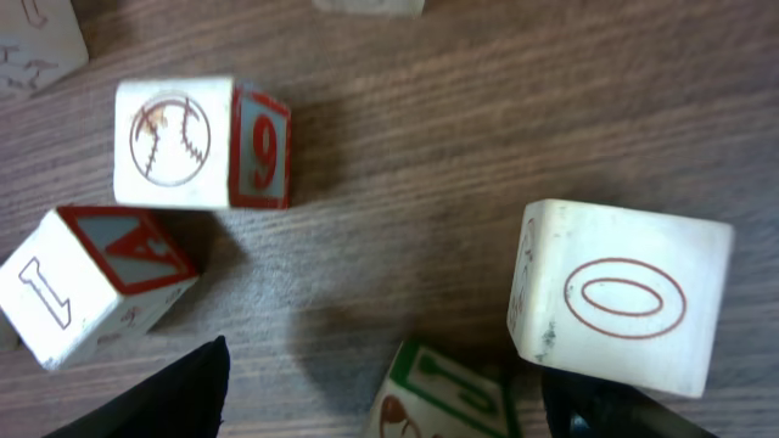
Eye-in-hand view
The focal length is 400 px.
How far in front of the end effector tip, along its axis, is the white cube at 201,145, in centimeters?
~1.4 cm
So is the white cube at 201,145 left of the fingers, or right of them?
left
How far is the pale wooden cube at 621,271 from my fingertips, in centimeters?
~5.5 cm
